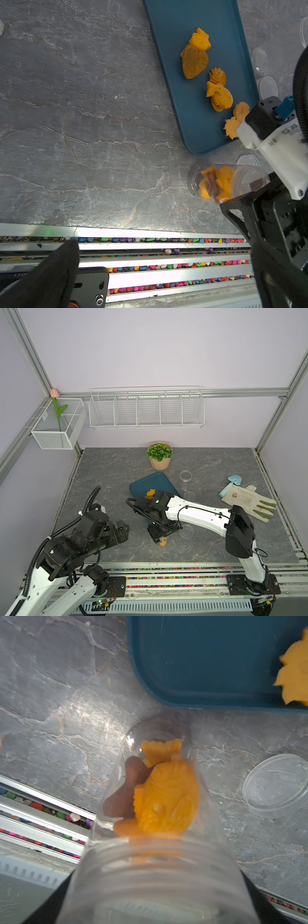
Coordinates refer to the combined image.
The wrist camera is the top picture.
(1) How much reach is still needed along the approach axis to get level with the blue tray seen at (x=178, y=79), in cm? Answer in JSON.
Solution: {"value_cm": 28}
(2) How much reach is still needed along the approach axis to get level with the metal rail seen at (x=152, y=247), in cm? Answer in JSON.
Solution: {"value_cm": 14}
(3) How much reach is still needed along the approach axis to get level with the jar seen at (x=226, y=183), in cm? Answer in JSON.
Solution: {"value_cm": 14}
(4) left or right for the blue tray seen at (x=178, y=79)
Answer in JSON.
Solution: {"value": "right"}
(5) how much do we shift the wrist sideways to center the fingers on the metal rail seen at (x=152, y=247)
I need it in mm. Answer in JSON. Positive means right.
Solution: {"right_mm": -14}
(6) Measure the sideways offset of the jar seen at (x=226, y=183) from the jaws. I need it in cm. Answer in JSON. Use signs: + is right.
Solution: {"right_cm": 10}
